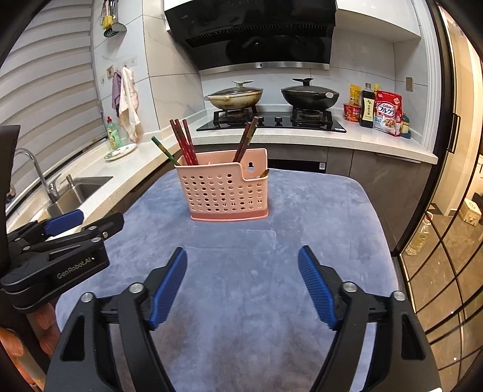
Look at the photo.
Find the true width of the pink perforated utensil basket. ~18.0 cm
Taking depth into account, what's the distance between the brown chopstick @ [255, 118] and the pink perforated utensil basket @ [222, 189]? ~16.0 cm
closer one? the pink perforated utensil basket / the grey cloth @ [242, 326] The grey cloth
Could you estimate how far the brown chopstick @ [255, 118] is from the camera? ~27.8 cm
